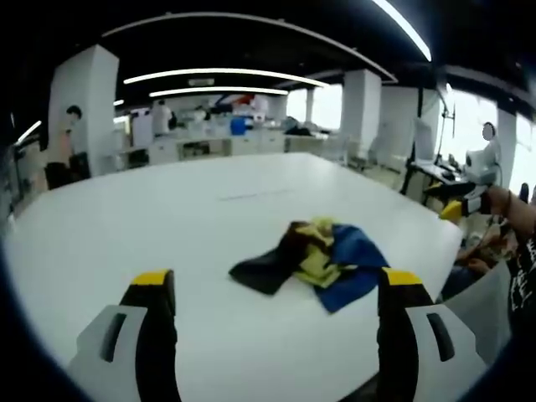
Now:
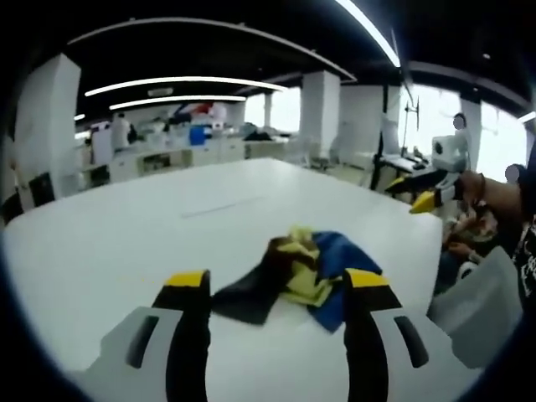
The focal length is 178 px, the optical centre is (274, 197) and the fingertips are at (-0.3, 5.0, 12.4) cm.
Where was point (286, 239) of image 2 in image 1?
[306, 223]
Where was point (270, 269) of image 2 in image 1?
[289, 249]
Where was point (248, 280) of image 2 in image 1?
[269, 256]
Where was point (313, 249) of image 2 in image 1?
[329, 236]
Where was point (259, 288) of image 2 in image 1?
[277, 264]
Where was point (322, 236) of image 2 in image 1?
[341, 228]
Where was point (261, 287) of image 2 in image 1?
[279, 263]
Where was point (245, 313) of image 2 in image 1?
[261, 285]
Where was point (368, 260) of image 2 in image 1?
[379, 255]
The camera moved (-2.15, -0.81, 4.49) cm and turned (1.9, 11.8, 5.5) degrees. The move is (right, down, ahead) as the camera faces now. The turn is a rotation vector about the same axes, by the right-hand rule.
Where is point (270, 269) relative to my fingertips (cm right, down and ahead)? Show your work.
In image 1: (289, 249)
Lens distortion: too large to triangulate
Depth ~ 25.7 cm
Right of the camera ~ -0.6 cm
Down from the camera ~ 11.2 cm
Offset = (right, down, depth) - fingertips = (-0.6, 11.2, 25.7) - (-0.3, 5.0, 12.4) = (-0.3, 6.2, 13.3) cm
Between the fingers? no
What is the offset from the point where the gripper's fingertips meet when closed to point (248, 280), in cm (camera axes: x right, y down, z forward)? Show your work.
In image 1: (269, 256)
Lens distortion: too large to triangulate
Depth ~ 26.5 cm
Right of the camera ~ -4.2 cm
Down from the camera ~ 13.5 cm
Offset = (right, down, depth) - fingertips = (-4.2, 13.5, 26.5) - (-0.3, 5.0, 12.4) = (-3.9, 8.5, 14.1) cm
Between the fingers? no
